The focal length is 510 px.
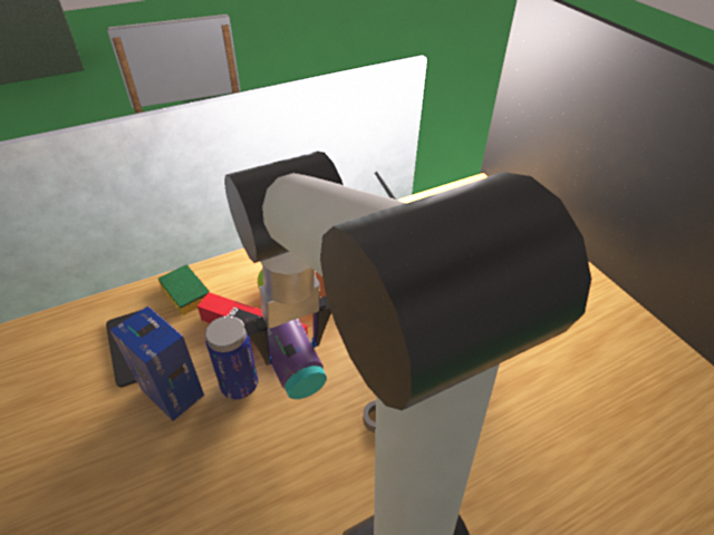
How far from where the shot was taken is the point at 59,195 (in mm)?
1204

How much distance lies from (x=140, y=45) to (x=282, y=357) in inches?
62.56

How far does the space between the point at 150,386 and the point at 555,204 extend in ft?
2.323

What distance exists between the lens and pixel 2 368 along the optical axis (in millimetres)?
891

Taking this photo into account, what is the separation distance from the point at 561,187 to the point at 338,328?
0.949m

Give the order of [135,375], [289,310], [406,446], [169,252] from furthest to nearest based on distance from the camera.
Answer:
[169,252]
[135,375]
[289,310]
[406,446]

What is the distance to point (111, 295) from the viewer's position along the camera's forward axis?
101.5cm

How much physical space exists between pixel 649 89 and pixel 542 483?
664 mm

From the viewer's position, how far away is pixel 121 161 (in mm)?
1220

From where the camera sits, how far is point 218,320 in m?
0.784

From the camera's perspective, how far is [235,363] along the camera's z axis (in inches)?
30.75

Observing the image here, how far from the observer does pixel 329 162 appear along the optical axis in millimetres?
534

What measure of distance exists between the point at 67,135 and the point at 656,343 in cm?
128.1

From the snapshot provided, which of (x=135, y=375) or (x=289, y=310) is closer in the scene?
(x=289, y=310)

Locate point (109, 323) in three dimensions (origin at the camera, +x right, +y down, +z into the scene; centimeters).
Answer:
(-46.0, 10.5, 95.4)

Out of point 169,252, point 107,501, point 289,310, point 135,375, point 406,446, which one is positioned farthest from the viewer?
point 169,252

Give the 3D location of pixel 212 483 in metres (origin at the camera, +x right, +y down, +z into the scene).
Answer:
(-0.213, 0.318, 0.755)

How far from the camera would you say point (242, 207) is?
503mm

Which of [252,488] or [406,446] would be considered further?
[252,488]

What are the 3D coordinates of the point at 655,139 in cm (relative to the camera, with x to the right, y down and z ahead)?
(51.3, -22.0, 87.7)

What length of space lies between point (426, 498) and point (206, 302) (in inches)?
26.77

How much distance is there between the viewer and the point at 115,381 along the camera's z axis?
867mm

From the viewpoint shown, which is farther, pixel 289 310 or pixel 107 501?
pixel 107 501
